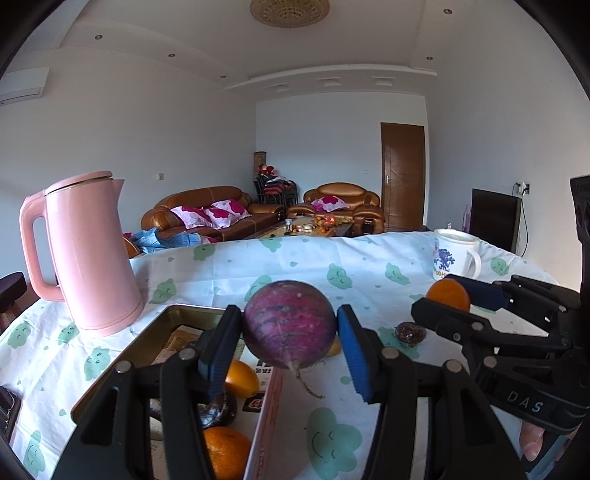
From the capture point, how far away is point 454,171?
2425mm

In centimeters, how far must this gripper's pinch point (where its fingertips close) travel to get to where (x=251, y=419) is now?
11.4

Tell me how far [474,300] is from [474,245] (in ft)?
0.96

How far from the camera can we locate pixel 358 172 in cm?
399.6

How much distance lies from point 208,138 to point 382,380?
12.684 ft

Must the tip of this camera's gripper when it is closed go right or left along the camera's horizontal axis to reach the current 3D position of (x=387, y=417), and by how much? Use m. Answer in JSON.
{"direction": "right", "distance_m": 0.028}

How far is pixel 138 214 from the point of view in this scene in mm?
2232

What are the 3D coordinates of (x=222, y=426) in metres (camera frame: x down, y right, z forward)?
(0.133, -0.051, 0.129)

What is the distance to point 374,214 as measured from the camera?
10.579 feet

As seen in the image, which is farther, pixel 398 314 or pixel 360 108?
pixel 360 108

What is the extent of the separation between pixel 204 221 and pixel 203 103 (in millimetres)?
2189

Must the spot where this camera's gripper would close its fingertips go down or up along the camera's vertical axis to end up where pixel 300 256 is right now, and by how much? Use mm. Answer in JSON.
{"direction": "up", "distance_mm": 28}

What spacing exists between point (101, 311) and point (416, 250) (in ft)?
1.98

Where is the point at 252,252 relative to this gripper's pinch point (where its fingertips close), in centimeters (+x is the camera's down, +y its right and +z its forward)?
(-3.6, -6.9, 29.3)

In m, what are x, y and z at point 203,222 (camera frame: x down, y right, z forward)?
(-0.334, -0.933, 2.344)

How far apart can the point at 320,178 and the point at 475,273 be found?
424.8cm

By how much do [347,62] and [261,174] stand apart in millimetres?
2661

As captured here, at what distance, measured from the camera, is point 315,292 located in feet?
0.38

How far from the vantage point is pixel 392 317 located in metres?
0.29

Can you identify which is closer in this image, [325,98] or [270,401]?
[270,401]

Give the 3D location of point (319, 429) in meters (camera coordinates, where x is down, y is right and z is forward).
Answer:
(0.145, 0.026, 0.143)

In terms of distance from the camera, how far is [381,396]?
6.2cm

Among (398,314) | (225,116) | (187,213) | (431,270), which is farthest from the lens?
(225,116)

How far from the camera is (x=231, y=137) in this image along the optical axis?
3706 mm

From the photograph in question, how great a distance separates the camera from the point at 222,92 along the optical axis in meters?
3.21

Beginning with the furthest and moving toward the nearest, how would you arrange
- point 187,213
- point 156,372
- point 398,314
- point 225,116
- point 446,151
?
point 225,116
point 446,151
point 187,213
point 398,314
point 156,372

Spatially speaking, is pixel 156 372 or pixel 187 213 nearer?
pixel 156 372
